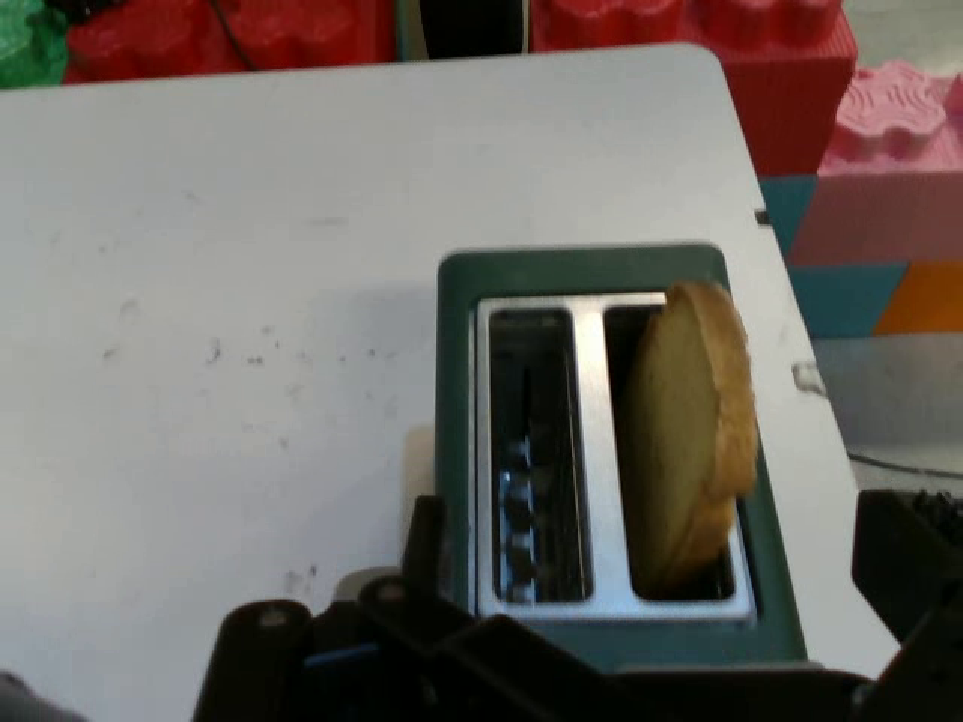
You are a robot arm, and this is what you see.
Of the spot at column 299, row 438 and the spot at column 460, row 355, the spot at column 460, row 355 is higher.
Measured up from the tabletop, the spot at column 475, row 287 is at 16.2cm.
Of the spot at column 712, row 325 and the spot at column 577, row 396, the spot at column 712, row 325 is higher.
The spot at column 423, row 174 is 0.0cm above the tabletop.
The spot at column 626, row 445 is 11.4cm above the tabletop.
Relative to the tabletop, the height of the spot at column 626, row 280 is 16.4cm.
